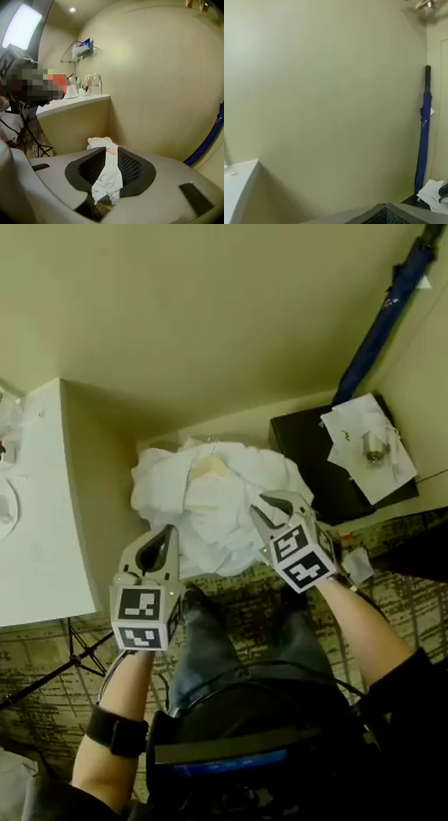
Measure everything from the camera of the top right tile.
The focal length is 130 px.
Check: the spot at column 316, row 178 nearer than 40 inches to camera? yes
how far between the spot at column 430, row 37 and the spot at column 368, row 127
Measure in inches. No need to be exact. 29 inches
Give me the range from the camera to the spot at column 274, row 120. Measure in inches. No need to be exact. 19 inches
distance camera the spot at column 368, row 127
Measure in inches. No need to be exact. 23 inches
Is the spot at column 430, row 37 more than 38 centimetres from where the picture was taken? yes
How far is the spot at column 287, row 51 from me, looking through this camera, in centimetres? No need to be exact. 48 centimetres
